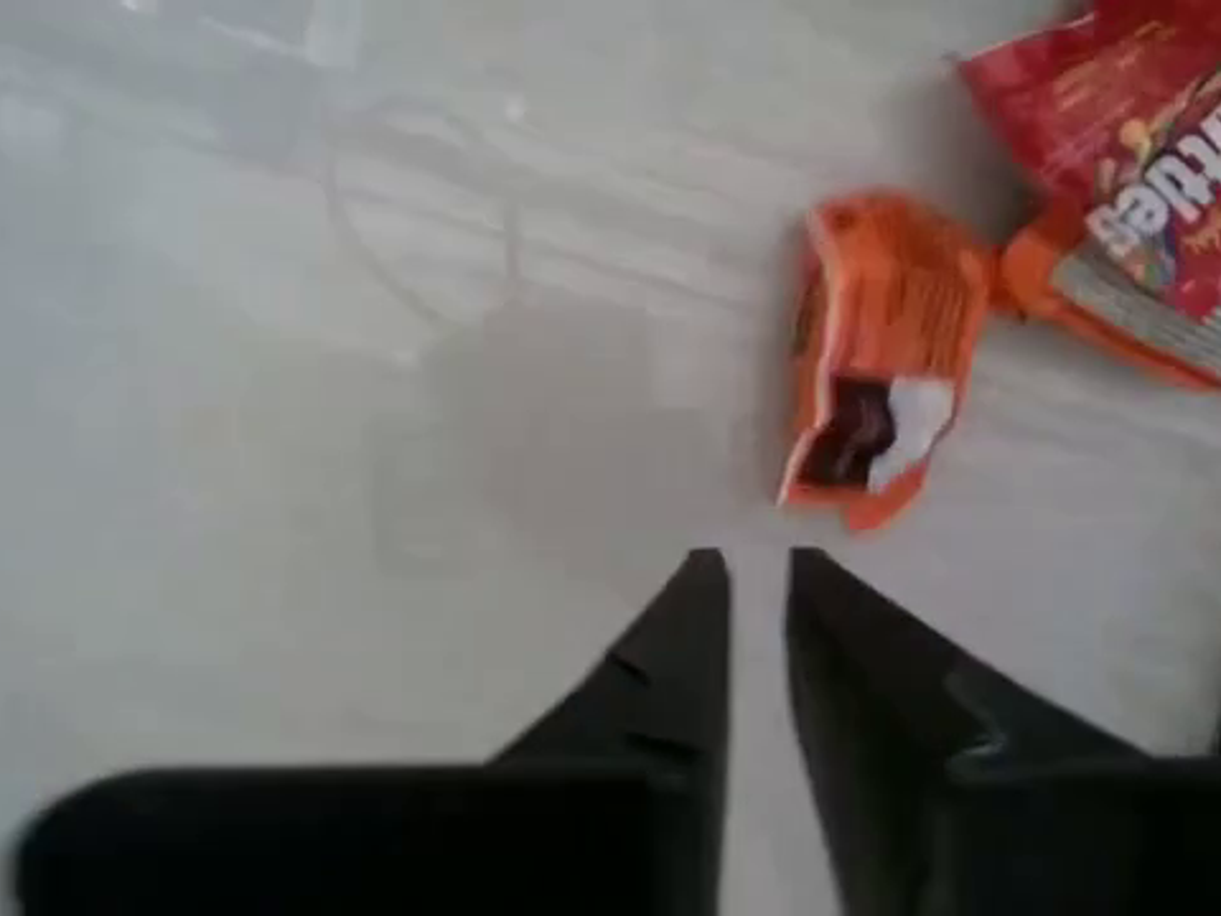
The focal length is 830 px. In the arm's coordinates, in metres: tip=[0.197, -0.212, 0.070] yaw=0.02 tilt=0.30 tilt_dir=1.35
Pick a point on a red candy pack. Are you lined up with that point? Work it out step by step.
Red candy pack: at (1171, 153)
Spot straight below the gripper: (707, 519)
Offset right in the image ~ 0.092 m
Offset up in the image ~ 0.076 m
Image right, in the arm's axes = (cos(yaw), sin(yaw)) = (cos(0.02), sin(0.02)) = (1.000, 0.020)
Image up, in the arm's axes = (-sin(yaw), cos(yaw)) = (-0.020, 1.000)
Move = offset right * image right + offset up * image up = 0.092 * (1.000, 0.020) + 0.076 * (-0.020, 1.000) = (0.090, 0.078) m
Target = tip + move = (0.197, -0.212) + (0.090, 0.078) = (0.287, -0.134) m
Length of the move = sqrt(0.090**2 + 0.078**2) = 0.119 m
Lined up (within 0.02 m)? 0.119 >= 0.02, so no
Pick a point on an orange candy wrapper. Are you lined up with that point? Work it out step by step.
Orange candy wrapper: at (873, 357)
Spot straight below the gripper: (707, 519)
Offset right in the image ~ 0.030 m
Offset up in the image ~ 0.034 m
Image right, in the arm's axes = (cos(yaw), sin(yaw)) = (cos(0.02), sin(0.02)) = (1.000, 0.020)
Image up, in the arm's axes = (-sin(yaw), cos(yaw)) = (-0.020, 1.000)
Move = offset right * image right + offset up * image up = 0.030 * (1.000, 0.020) + 0.034 * (-0.020, 1.000) = (0.029, 0.035) m
Target = tip + move = (0.197, -0.212) + (0.029, 0.035) = (0.226, -0.177) m
Length of the move = sqrt(0.029**2 + 0.035**2) = 0.045 m
Lined up (within 0.02 m)? 0.045 >= 0.02, so no
